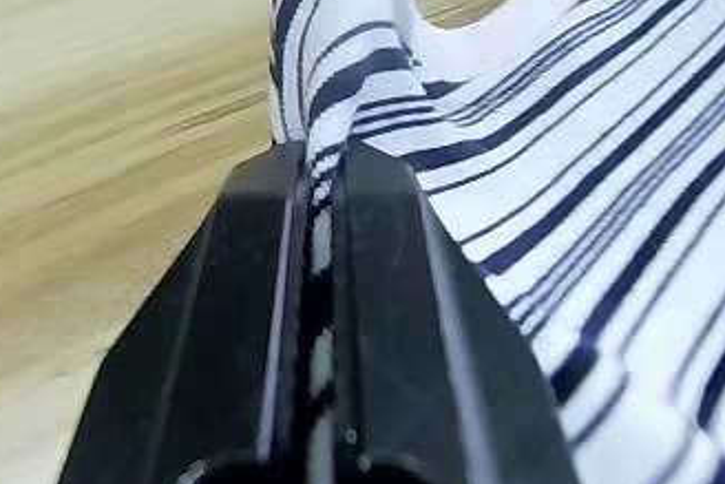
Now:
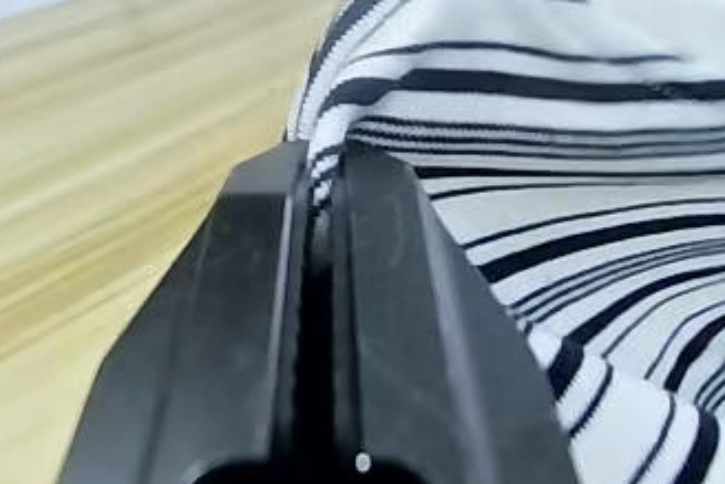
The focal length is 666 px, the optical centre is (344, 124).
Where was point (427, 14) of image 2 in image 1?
moved
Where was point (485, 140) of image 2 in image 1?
moved
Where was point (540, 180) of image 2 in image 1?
moved
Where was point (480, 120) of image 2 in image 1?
moved
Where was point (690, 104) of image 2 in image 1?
moved
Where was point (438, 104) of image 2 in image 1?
moved
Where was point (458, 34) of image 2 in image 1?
moved
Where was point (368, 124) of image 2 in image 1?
moved
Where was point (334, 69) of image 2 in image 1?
moved
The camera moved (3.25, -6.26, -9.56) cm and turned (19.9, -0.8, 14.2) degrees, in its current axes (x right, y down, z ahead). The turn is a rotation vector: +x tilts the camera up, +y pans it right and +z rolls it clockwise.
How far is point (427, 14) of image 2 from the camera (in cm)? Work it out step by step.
In image 1: it moved, so can't triangulate
Depth by eye ~ 10.0 cm
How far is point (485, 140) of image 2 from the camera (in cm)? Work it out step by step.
In image 1: it moved, so can't triangulate
Depth by eye ~ 11.4 cm
